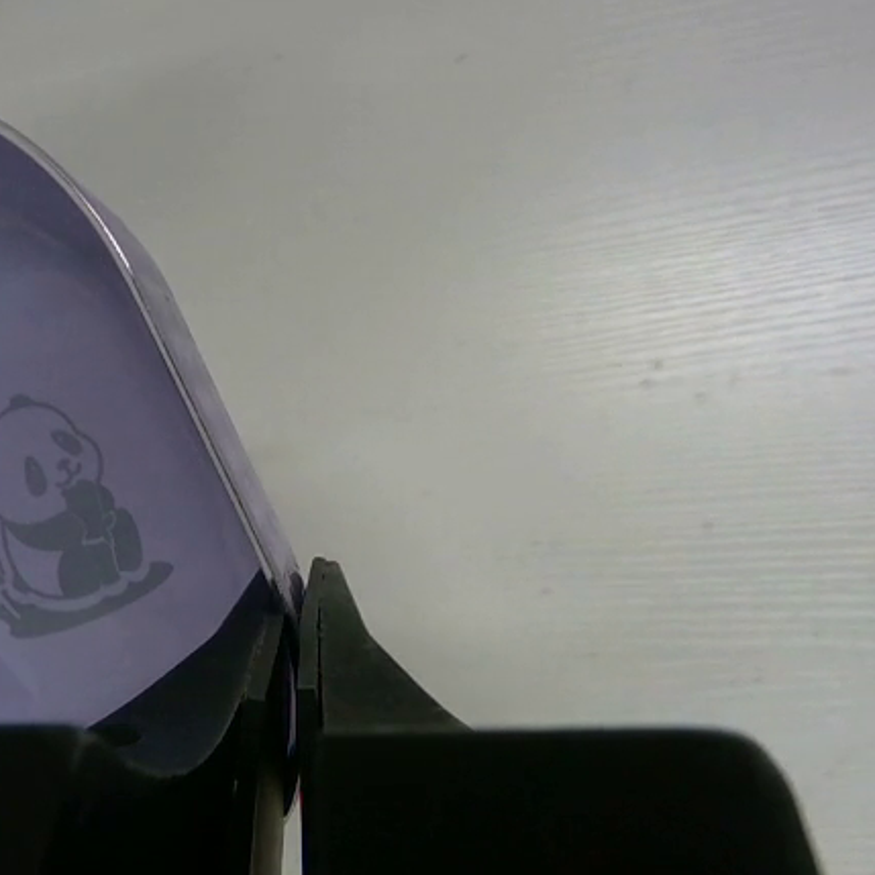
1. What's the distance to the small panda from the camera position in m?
0.177
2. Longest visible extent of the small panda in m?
0.046
